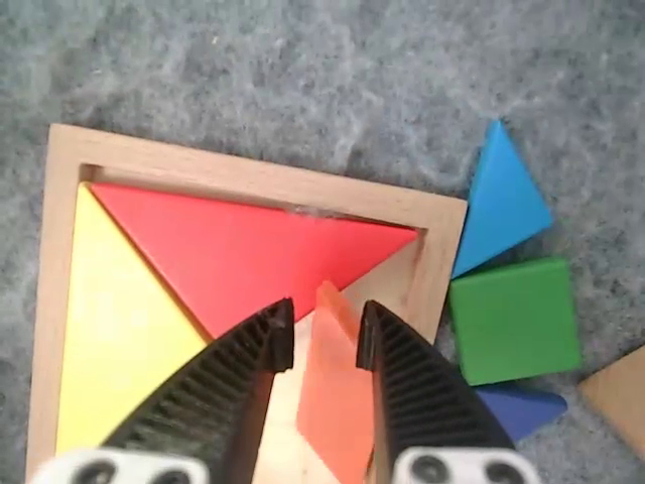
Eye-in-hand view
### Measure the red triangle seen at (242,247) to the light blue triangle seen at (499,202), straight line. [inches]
3 inches.

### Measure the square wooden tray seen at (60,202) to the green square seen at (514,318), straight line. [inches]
6 inches.

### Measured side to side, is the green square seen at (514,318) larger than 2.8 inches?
No.

